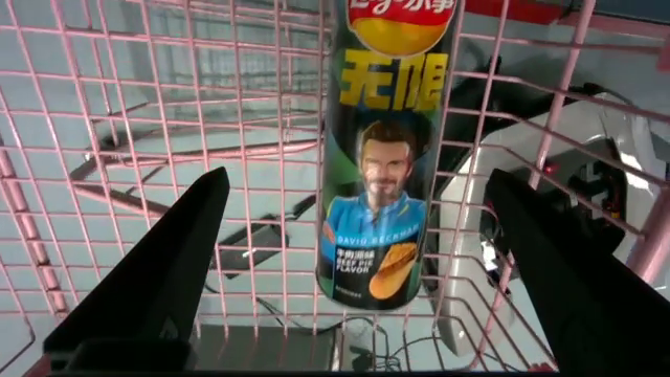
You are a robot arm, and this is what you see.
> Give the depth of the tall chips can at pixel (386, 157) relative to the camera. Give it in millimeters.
Approximately 156 millimeters.
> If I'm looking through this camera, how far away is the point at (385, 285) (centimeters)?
Approximately 19 centimeters.
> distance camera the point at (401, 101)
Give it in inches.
Approximately 6 inches.
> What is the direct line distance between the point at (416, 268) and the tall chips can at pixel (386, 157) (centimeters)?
Approximately 7 centimeters.
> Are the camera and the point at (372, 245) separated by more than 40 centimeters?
Nope.
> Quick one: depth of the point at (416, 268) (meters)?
Approximately 0.19 meters.
